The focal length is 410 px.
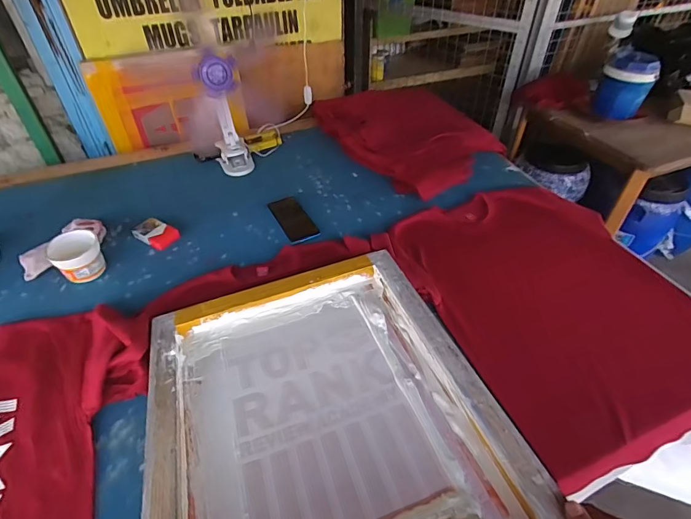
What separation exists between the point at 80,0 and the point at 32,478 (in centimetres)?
113.9

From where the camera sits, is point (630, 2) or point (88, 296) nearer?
point (88, 296)

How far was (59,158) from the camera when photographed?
1.272 metres

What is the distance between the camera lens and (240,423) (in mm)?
594

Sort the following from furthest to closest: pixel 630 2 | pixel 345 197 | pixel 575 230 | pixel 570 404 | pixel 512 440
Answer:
pixel 630 2 → pixel 345 197 → pixel 575 230 → pixel 570 404 → pixel 512 440

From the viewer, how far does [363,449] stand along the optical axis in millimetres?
546

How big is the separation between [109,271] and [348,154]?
67.0 centimetres

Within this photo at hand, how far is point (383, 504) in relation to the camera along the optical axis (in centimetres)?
49.4

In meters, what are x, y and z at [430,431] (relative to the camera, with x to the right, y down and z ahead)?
(0.115, 0.234, 0.551)

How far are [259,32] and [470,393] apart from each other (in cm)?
123.6

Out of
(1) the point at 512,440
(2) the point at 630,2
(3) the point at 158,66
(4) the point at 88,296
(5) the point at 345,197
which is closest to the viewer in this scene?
(1) the point at 512,440

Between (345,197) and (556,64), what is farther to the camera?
(556,64)

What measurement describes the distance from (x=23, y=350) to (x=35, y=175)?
668 mm

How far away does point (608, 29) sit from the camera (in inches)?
74.73

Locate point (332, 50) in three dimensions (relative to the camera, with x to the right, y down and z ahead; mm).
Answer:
(-44, -731, 1417)

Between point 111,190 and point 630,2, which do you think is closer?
point 111,190

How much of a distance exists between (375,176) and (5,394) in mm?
899

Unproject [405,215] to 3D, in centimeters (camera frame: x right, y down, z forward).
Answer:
(14.7, -10.7, 99.2)

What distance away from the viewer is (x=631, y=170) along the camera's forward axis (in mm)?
1539

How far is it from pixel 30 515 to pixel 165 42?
1188mm

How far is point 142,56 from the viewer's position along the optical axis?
1156 mm

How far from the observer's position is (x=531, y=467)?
1.557 feet

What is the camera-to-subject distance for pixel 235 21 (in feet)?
4.048
